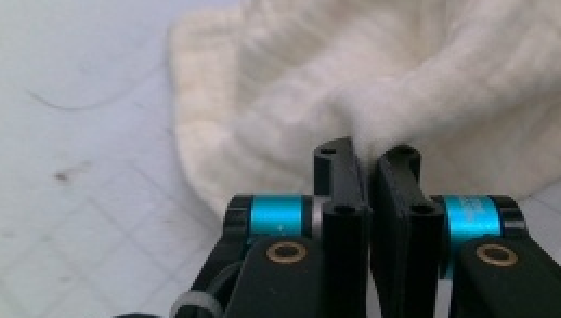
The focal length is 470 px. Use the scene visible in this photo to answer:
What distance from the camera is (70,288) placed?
0.163 metres

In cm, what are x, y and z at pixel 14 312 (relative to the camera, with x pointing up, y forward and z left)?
(-5.1, 16.1, 8.7)

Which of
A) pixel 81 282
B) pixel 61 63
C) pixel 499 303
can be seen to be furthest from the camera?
pixel 61 63

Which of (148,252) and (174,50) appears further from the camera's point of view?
(174,50)

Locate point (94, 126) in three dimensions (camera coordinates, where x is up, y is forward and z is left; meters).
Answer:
(0.014, 0.204, 0.078)

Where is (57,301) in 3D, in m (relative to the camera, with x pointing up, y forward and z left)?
(-0.047, 0.161, 0.073)

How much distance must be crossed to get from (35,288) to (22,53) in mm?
128

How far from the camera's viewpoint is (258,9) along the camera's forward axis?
225 mm

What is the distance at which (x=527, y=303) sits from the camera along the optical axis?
0.191 ft

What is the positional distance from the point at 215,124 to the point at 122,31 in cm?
8.6

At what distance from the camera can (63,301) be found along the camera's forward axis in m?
0.161

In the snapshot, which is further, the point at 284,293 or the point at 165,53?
the point at 165,53

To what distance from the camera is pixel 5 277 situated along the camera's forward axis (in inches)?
6.65

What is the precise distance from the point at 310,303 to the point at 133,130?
0.156 meters

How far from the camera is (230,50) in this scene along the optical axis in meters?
0.215

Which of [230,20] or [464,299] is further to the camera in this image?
[230,20]

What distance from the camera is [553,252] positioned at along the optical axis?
5.84 inches

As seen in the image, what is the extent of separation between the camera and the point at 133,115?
205 millimetres

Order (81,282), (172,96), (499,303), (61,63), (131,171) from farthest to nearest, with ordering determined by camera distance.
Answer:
(61,63) → (172,96) → (131,171) → (81,282) → (499,303)

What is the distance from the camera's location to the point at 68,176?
0.626 feet

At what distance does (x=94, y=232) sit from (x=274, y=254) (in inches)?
4.80

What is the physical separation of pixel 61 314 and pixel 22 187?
5.9cm
